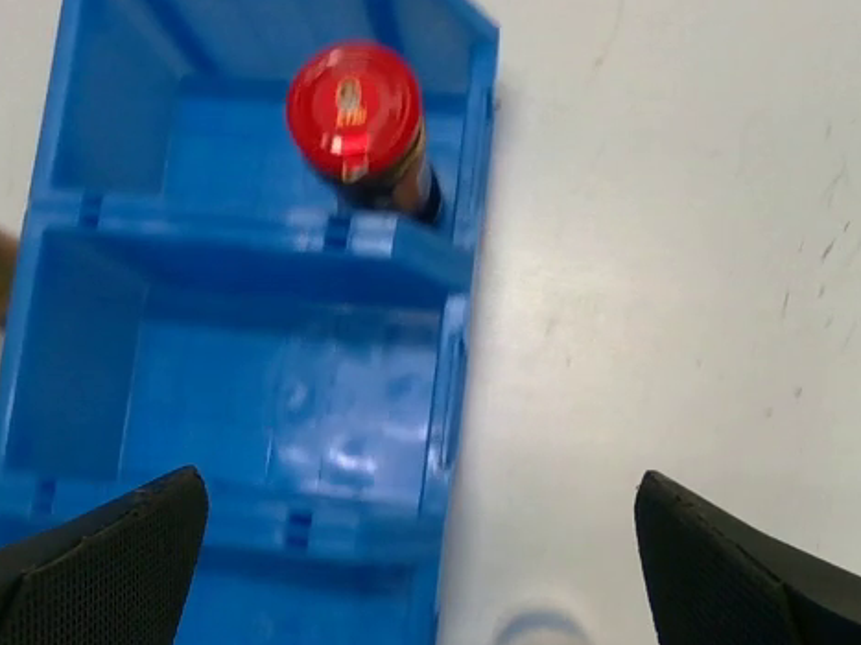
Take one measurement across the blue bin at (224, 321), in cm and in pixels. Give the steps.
Physical size ≈ 24.3 cm
Edges: (3, 361), (459, 415)
Size in the image = √((459 − 3)² + (415 − 361)²) = 459 px
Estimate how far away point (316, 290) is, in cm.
45.1
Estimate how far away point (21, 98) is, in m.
0.508
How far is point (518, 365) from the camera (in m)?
0.463
